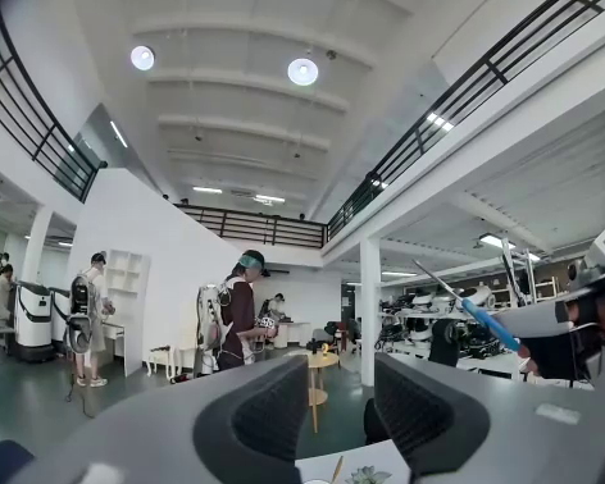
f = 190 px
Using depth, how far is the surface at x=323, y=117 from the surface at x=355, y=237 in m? 3.99
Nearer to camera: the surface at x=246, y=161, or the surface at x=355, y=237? surface at x=355, y=237
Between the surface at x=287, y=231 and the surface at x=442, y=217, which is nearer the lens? surface at x=442, y=217
